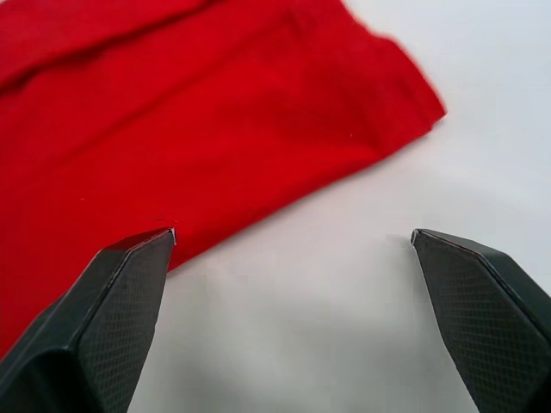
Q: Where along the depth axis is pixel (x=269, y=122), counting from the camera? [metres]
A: 0.119 metres.
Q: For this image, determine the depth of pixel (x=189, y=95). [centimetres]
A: 13.2 centimetres.
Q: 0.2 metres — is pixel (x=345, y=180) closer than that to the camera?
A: Yes.
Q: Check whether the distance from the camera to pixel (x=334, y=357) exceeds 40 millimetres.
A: Yes.
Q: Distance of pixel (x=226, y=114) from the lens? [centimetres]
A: 12.4 centimetres.
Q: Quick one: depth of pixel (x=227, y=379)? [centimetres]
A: 9.6 centimetres.
